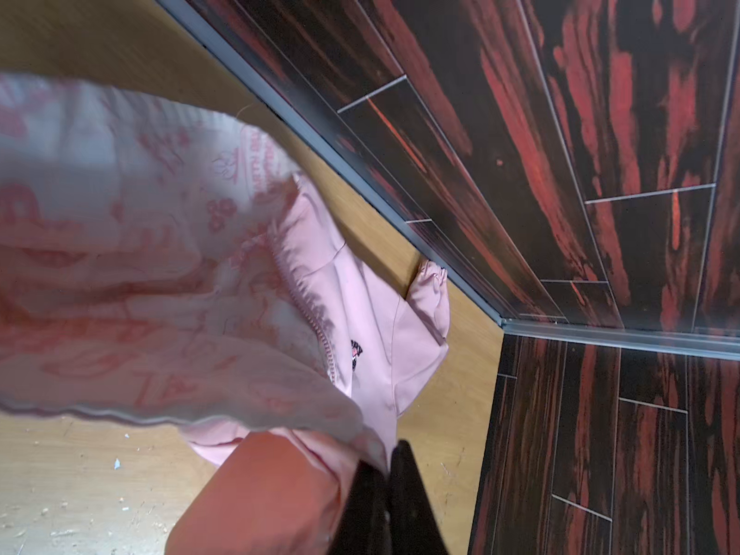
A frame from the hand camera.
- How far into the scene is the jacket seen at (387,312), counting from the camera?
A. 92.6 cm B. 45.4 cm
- B
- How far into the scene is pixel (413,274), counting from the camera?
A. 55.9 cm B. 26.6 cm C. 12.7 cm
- A
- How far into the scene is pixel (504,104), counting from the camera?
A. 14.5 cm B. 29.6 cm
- B
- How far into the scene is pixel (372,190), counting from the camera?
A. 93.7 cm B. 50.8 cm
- B
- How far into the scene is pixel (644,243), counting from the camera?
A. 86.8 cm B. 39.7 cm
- B
